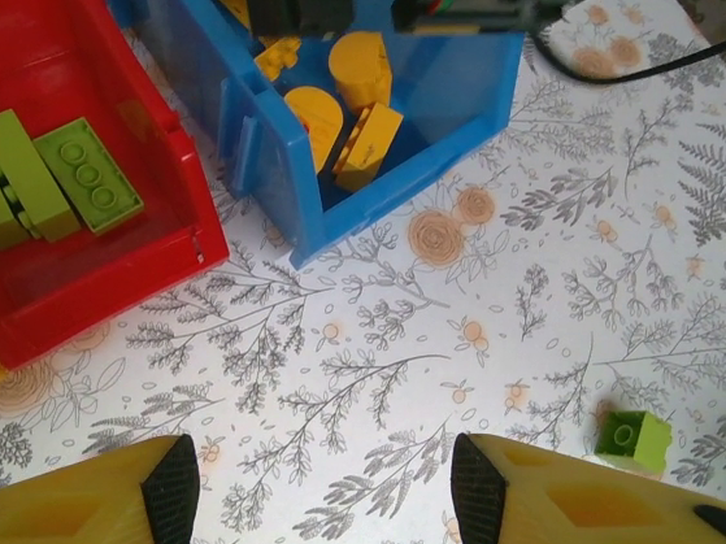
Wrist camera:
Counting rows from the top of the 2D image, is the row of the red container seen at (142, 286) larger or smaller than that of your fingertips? The row number is smaller for the red container seen at (142, 286).
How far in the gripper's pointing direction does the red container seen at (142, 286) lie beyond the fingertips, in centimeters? Estimated 15.5 cm.
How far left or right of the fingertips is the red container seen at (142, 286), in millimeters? It comes to 89 mm left.
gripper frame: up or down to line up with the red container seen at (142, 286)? Go down.
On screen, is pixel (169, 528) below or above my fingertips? Pixel (169, 528) appears below the fingertips in the photo.
